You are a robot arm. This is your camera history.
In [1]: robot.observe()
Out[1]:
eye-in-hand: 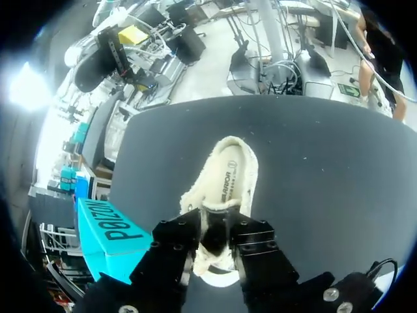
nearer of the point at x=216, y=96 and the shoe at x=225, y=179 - the shoe at x=225, y=179
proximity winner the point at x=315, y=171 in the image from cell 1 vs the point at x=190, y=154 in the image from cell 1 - the point at x=315, y=171 in the image from cell 1
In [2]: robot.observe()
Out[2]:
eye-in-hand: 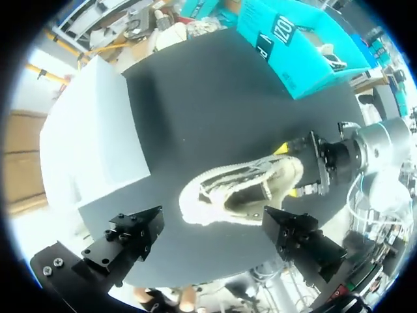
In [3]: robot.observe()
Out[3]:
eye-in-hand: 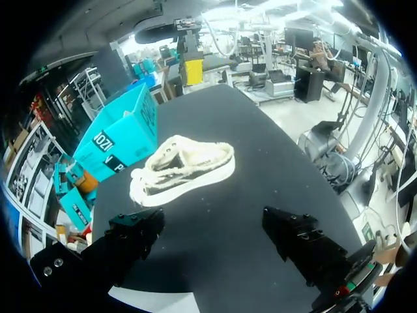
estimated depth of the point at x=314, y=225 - 6.0 cm
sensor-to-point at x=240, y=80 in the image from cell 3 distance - 236.2 cm
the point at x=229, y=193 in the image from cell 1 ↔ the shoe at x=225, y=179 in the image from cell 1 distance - 2.5 cm
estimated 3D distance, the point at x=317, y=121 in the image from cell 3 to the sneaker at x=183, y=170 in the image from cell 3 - 190.7 cm
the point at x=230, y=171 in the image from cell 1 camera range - 22.4 cm
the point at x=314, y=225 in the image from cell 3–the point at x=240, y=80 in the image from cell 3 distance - 286.6 cm
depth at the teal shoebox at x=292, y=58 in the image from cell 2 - 19.4 cm
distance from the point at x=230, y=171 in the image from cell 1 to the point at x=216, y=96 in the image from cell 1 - 127.9 cm
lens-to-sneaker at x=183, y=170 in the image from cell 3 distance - 22.6 cm
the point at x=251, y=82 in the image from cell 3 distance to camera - 203.8 cm
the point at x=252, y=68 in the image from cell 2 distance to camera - 28.3 cm
